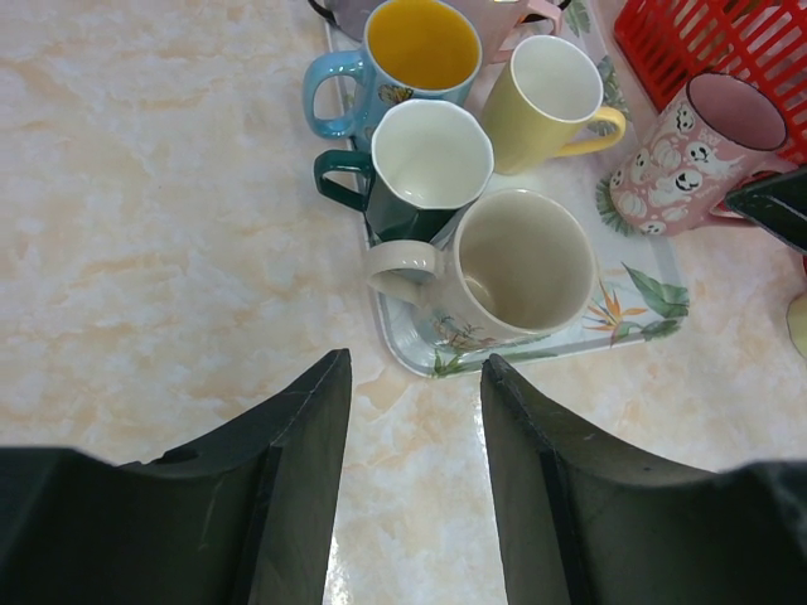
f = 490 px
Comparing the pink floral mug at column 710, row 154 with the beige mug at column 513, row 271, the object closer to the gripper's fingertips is the beige mug.
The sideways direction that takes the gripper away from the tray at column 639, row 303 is left.
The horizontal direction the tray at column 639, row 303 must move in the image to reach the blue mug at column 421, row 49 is left.
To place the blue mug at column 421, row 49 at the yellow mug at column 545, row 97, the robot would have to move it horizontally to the right in the image.
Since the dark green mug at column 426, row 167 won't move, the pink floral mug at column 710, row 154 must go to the left in the image to meet it.
